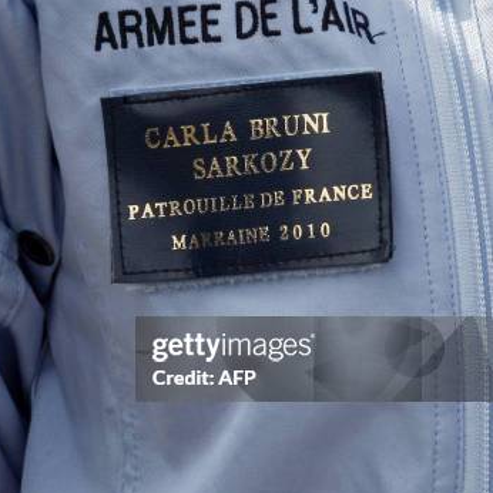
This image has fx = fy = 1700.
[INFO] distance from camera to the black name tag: 53.3 centimetres.
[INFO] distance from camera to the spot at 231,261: 53.2 centimetres.
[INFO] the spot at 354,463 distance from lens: 52.7 centimetres.
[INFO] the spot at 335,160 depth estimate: 52.9 centimetres.
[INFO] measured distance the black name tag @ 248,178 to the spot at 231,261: 2.6 centimetres.
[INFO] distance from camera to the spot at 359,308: 52.9 centimetres.
